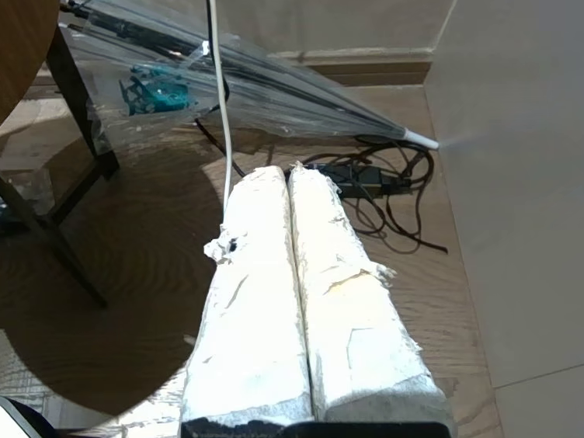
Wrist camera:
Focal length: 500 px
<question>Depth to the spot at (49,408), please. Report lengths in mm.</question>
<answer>682 mm</answer>
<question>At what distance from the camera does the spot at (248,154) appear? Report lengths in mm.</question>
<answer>808 mm</answer>
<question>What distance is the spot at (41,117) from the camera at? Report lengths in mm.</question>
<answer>830 mm</answer>
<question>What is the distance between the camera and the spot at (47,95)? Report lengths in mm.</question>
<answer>850 mm</answer>
